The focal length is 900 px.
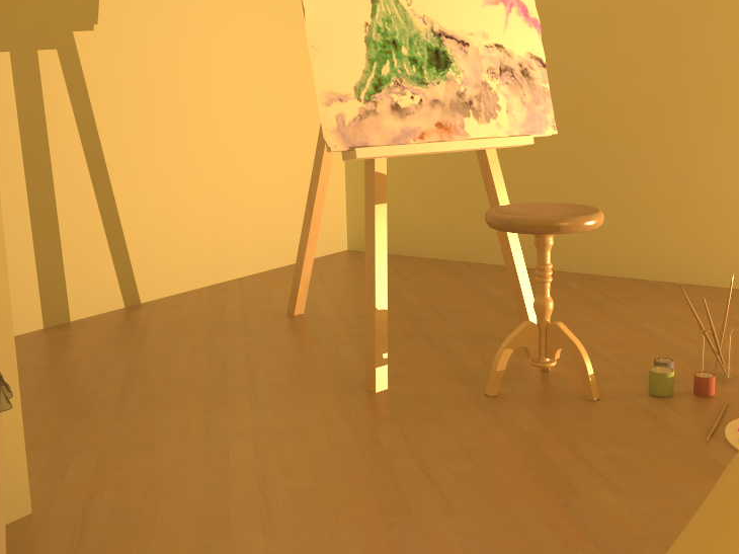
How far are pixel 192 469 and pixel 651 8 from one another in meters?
2.94

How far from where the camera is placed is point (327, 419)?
2.54 meters

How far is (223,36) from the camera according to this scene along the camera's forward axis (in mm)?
4265

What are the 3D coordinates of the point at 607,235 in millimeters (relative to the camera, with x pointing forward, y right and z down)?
(4274, 1149, -200)

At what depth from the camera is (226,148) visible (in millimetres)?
4355

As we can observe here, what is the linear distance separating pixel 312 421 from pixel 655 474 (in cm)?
94

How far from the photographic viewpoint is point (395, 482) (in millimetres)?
2123

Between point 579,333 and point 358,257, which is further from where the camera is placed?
point 358,257

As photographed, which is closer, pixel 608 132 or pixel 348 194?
pixel 608 132

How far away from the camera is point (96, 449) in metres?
2.39

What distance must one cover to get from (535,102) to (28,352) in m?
2.03

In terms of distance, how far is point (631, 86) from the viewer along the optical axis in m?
4.07

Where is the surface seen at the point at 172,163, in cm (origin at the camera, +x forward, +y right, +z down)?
(410, -89, -51)

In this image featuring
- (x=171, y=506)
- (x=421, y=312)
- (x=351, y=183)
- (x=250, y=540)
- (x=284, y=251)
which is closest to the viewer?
(x=250, y=540)

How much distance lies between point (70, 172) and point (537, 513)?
8.24ft

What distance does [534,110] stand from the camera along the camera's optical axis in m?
3.18

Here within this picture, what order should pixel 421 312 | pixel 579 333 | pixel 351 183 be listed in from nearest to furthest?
pixel 579 333, pixel 421 312, pixel 351 183

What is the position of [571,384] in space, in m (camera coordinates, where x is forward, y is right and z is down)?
(2.76, 0.63, 0.33)

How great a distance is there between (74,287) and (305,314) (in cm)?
95

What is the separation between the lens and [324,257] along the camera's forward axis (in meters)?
5.00

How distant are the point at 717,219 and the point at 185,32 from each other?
2.54 metres

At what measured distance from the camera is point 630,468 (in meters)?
2.15

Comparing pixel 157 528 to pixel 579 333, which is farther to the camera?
pixel 579 333
